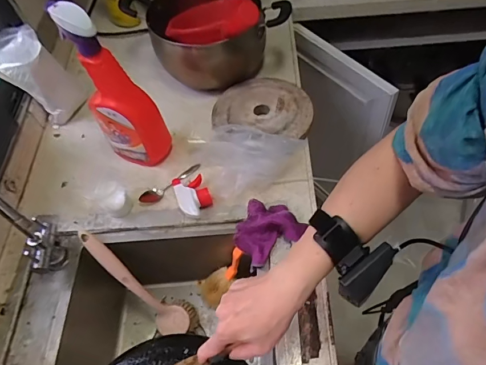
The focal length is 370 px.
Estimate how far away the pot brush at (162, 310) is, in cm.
71.2
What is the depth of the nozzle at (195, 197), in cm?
67.7
